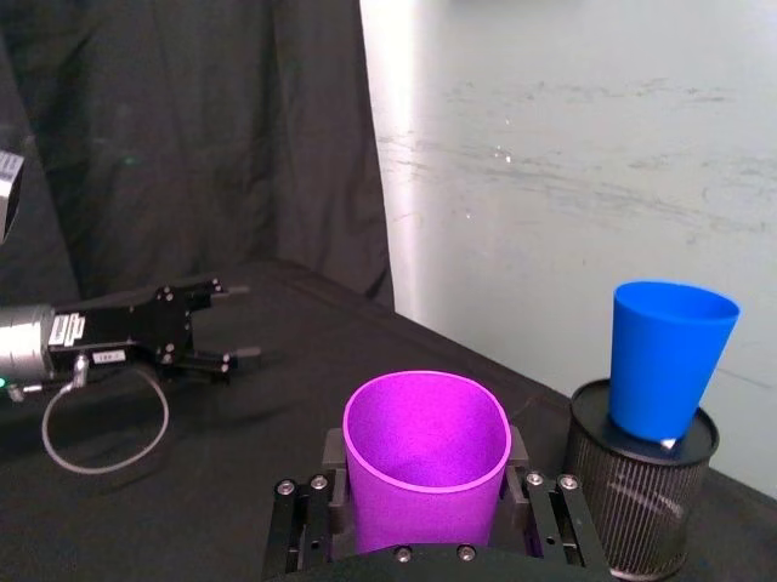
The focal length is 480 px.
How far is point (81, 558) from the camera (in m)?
0.318
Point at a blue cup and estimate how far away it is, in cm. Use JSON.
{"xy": [673, 327], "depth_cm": 24.5}
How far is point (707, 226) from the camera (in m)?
0.577
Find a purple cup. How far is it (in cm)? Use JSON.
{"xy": [427, 433], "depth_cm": 17.2}
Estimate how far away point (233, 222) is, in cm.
85.0
